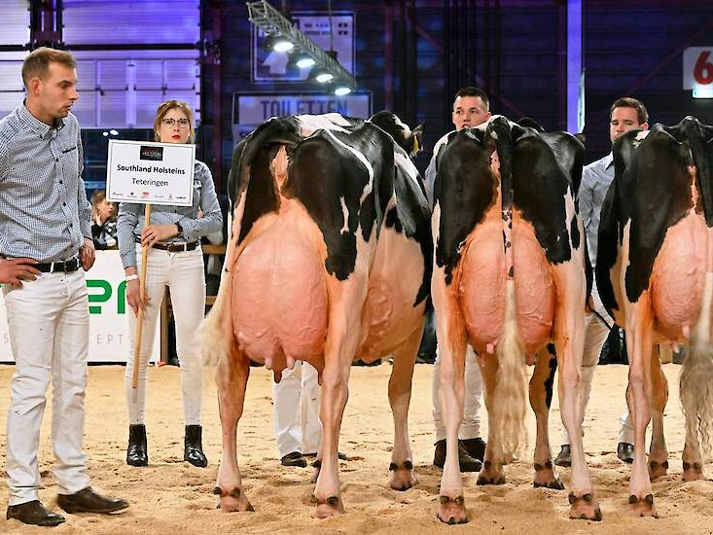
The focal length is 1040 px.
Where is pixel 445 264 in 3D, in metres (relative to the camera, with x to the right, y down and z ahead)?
(0.41, -0.02, 4.77)

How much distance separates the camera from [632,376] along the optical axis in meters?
4.75

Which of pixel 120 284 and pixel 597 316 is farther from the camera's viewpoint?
pixel 120 284

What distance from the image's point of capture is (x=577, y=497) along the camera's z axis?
453cm

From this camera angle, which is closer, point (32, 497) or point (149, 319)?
point (32, 497)

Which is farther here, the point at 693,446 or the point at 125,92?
the point at 125,92

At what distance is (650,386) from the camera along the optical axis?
4790 mm

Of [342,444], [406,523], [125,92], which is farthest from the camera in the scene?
[125,92]

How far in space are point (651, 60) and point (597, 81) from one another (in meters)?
1.05

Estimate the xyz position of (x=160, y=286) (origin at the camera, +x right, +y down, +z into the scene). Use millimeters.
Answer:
(-1137, 110, 6071)

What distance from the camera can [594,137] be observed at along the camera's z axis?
19433 millimetres

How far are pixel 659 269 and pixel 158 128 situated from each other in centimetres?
323

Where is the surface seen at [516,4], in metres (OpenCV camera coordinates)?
(3.05, -5.00, 19.69)

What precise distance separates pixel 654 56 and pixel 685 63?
692mm

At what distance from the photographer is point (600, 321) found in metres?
5.95

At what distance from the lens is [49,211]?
15.4ft

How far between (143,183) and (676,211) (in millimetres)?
2993

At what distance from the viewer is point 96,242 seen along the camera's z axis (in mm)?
11160

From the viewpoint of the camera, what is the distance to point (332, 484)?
4.57 m

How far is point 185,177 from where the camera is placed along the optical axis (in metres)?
6.10

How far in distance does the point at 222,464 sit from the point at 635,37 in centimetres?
1658

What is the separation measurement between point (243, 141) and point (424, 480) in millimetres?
2106

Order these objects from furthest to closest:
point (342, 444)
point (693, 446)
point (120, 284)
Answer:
1. point (120, 284)
2. point (342, 444)
3. point (693, 446)
